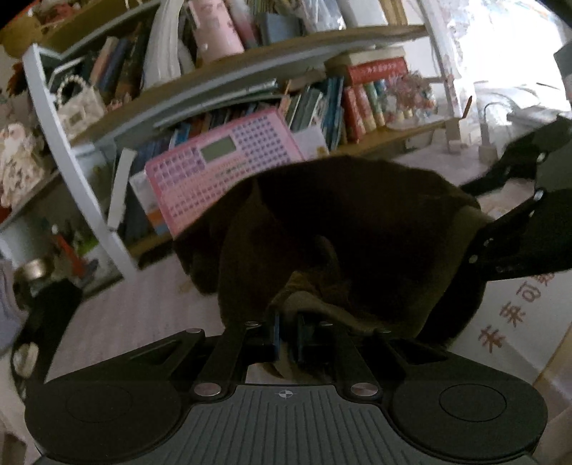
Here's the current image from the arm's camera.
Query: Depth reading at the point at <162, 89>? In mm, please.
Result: 406 millimeters
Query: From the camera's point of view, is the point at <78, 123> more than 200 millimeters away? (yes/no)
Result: yes
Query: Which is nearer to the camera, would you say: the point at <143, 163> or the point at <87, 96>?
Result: the point at <87, 96>
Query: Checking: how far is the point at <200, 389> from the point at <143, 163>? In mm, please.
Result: 589 millimeters
